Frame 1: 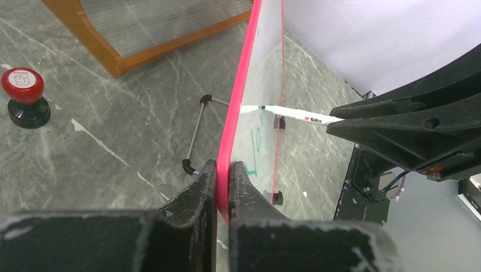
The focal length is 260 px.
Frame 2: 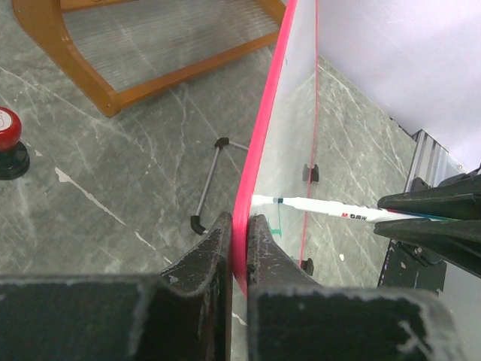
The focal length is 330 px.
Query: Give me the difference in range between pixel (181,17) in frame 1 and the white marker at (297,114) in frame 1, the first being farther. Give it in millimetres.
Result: 317
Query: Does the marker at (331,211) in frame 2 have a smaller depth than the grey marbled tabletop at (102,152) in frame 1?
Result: Yep
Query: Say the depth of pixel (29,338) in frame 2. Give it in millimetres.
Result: 32
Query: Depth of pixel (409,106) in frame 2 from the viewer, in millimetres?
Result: 771
